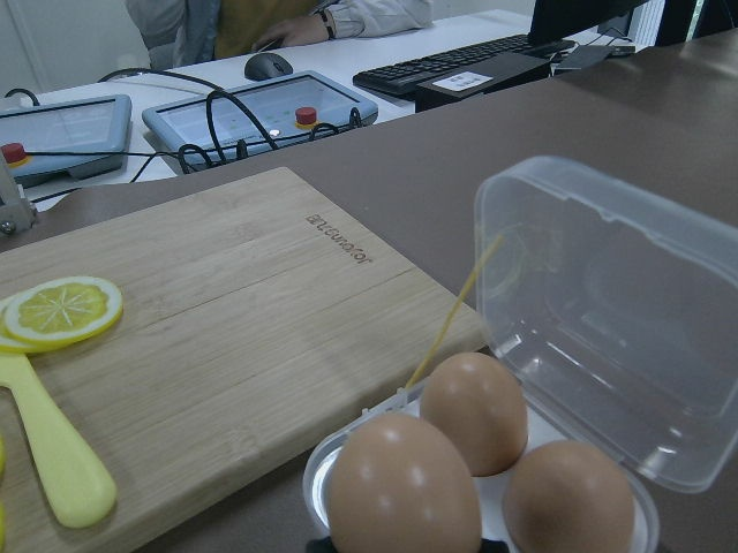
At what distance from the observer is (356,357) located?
0.280 meters

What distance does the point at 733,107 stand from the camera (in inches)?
22.94

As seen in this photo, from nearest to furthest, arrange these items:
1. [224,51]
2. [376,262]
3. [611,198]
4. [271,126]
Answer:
1. [611,198]
2. [376,262]
3. [271,126]
4. [224,51]

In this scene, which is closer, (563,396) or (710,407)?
(710,407)

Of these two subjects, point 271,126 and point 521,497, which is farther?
point 271,126

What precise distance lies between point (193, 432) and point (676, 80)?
69.6cm

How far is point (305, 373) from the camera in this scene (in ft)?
0.893

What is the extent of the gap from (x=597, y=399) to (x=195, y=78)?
985 millimetres

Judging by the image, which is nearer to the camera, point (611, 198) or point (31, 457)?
point (611, 198)

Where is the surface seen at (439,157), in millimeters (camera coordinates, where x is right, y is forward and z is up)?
(65, 498, 114)

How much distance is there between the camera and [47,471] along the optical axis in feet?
0.721

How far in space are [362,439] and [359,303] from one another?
169 millimetres

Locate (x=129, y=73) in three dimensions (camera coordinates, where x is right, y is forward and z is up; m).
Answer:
(-0.487, 1.089, 0.420)

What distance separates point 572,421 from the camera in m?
0.222

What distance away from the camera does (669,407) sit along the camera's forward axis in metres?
0.204

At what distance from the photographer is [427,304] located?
0.313 meters

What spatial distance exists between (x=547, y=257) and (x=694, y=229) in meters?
0.073

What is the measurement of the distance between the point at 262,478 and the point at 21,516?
3.77 inches

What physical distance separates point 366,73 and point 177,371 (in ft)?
2.665

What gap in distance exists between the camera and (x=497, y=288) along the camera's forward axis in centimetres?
23.1

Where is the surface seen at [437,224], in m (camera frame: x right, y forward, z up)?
(0.052, 0.408, 0.042)

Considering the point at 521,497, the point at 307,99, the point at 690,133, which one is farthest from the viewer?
the point at 307,99

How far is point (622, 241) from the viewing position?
0.595 ft
